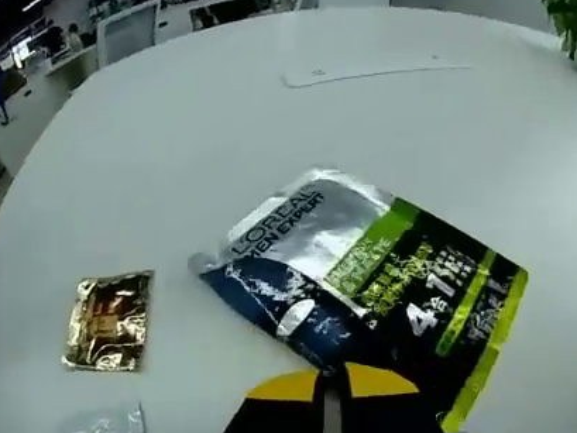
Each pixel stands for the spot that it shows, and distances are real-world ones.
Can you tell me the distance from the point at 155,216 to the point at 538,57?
818 millimetres

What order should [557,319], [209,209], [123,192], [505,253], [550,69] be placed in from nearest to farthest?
[557,319], [505,253], [209,209], [123,192], [550,69]

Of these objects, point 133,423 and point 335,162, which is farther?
point 335,162

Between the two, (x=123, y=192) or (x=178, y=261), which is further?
(x=123, y=192)

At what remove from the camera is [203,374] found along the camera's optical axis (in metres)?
0.12

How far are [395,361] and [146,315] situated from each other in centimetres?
13.2

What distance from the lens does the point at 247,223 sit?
0.18 meters

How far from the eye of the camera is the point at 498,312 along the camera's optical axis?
11.5 cm

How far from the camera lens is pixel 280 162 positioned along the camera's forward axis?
22.0 cm

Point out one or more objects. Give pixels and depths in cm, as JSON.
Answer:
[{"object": "small gold sachet", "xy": [107, 320], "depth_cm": 14.7}]

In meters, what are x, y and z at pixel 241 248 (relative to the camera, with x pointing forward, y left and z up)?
(0.166, 0.026, -0.018)

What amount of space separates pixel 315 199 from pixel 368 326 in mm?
85

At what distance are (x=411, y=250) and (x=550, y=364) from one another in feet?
0.33

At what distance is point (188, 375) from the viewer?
123mm

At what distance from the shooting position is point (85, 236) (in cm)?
20.0

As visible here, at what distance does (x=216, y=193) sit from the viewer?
206 millimetres

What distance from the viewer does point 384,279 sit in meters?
0.14

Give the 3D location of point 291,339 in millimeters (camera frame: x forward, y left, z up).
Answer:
(126, 0, -55)
